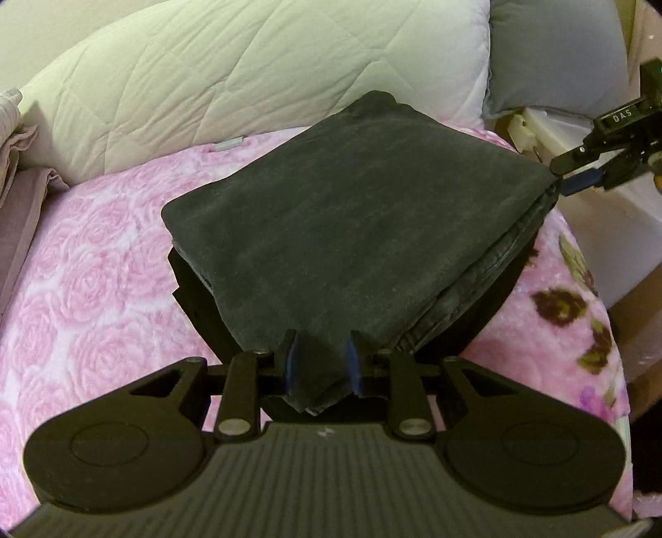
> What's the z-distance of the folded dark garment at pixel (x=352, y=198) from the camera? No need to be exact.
0.20 m
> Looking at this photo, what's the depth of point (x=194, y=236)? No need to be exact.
0.20 m
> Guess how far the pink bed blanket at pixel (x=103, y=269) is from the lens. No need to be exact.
0.32 m
